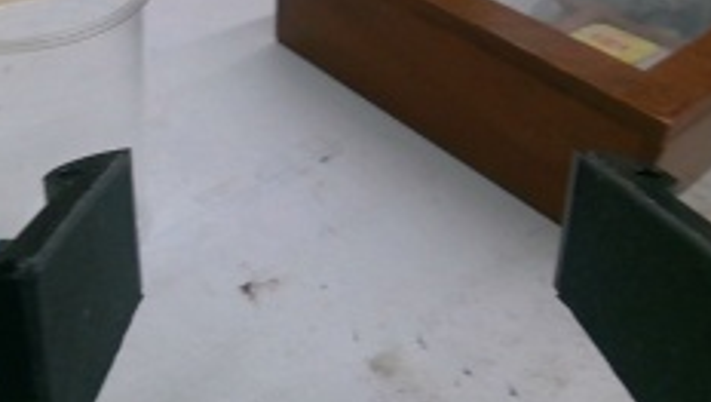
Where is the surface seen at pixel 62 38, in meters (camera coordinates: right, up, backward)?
(-0.069, 0.038, -0.151)

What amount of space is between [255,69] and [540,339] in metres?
0.185

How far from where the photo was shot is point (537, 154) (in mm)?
254

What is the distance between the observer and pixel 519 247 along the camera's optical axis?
0.252 m

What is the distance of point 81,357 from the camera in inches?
3.21

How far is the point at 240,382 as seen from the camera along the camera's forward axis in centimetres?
19.7

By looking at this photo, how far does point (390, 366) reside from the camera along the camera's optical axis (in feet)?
0.681

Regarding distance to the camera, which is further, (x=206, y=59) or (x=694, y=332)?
(x=206, y=59)

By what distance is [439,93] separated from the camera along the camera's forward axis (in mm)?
276

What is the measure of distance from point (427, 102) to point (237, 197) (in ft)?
0.295

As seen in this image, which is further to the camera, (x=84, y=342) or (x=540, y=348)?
(x=540, y=348)

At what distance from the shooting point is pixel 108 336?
0.300 ft

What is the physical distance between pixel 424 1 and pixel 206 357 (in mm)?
158

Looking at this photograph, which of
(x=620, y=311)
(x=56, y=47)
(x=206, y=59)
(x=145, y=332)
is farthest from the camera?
(x=206, y=59)

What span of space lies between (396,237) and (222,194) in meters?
0.069

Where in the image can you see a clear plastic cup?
(22, 50)

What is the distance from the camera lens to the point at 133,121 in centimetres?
20.0

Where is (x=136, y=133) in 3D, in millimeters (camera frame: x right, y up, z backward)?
(-70, 21, -206)
